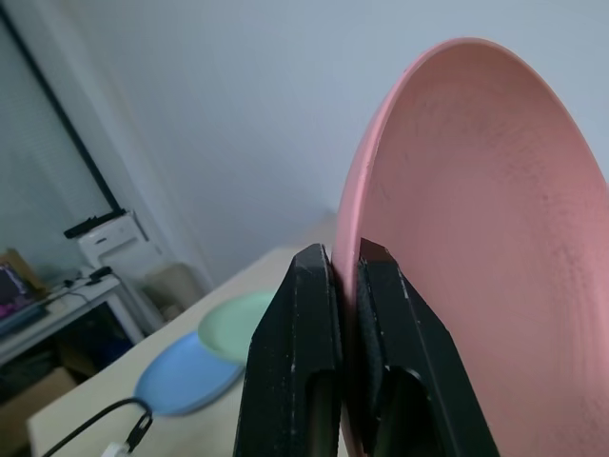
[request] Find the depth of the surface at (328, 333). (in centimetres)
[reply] About 6.3 cm from the camera.
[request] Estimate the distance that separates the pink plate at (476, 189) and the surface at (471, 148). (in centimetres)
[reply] 1.8 cm or so.
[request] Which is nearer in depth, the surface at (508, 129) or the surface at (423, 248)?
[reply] Should be the surface at (423, 248).
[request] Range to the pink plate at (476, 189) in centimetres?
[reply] Depth: 15.7 cm.
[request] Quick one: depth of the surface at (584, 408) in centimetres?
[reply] 15.6 cm or so.
